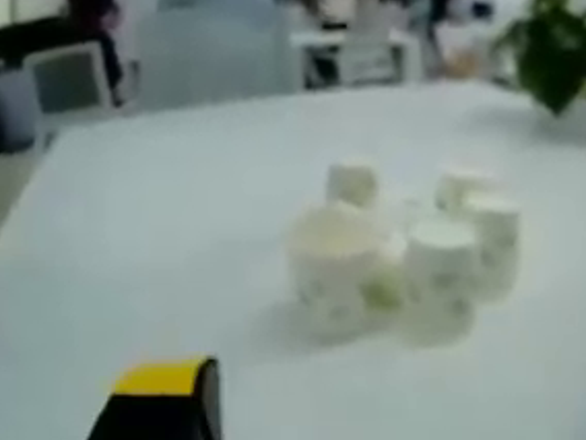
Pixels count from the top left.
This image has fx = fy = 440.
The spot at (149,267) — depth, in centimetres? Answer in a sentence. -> From the lens, the spot at (149,267) is about 45.5 cm away.
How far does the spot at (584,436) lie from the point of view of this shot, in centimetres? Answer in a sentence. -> Relative to the camera, the spot at (584,436) sits at a depth of 21.2 cm.
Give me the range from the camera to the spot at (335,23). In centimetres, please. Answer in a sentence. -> The spot at (335,23) sits 464.6 cm from the camera.
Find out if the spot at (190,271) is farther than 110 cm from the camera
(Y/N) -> N
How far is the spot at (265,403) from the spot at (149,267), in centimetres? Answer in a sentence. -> Measured in 3D, the distance from the spot at (265,403) to the spot at (149,267) is 22.3 cm.
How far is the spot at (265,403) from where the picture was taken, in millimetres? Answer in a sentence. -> Looking through the camera, the spot at (265,403) is about 290 mm away.
